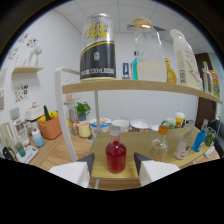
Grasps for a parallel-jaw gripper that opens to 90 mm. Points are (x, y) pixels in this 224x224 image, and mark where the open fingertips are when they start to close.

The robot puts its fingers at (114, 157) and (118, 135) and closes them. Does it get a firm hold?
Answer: Yes

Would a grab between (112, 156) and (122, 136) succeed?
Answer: Yes

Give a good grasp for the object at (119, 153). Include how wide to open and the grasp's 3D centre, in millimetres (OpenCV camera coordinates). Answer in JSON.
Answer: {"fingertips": [[101, 153], [130, 138]], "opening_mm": 62, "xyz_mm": [9, 53, 133]}

